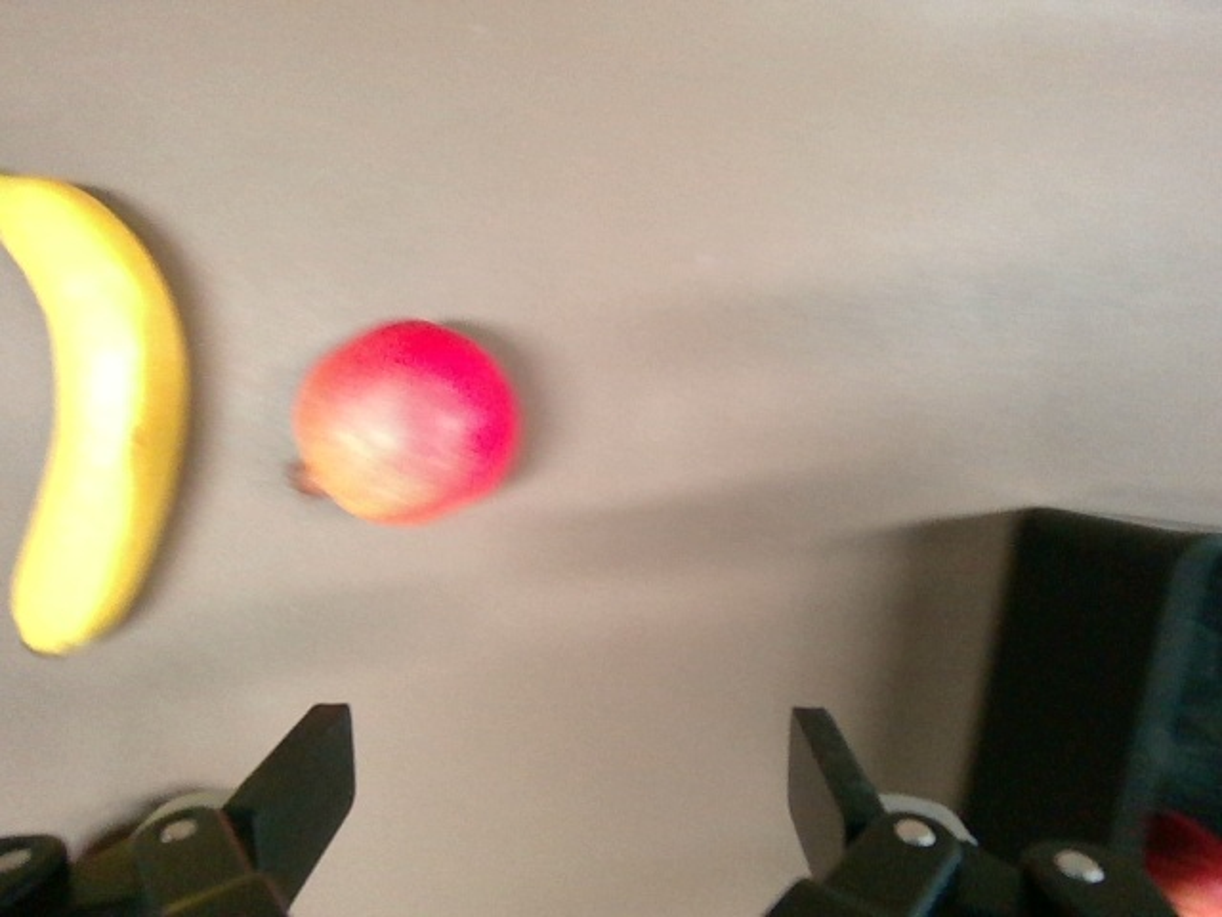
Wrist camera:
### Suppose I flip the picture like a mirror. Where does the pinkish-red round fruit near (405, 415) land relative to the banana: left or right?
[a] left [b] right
[a]

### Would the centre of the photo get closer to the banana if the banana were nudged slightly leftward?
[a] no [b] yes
[a]

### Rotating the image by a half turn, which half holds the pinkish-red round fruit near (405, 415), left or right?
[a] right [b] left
[a]

